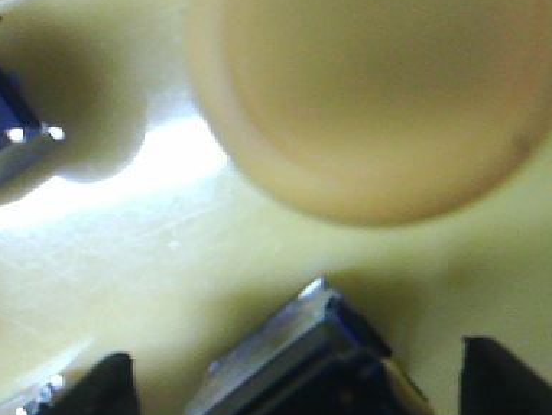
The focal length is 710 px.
**Depth estimate for the point at (233, 314), please.
A. 281 mm
B. 153 mm**
B

**Can you tell how far the point at (109, 16) is from the camera?
A. 147 mm
B. 47 mm
C. 83 mm
D. 259 mm**
A

**How far away does the point at (484, 272) sit from the point where this was shot?
A. 207 mm
B. 147 mm**
B

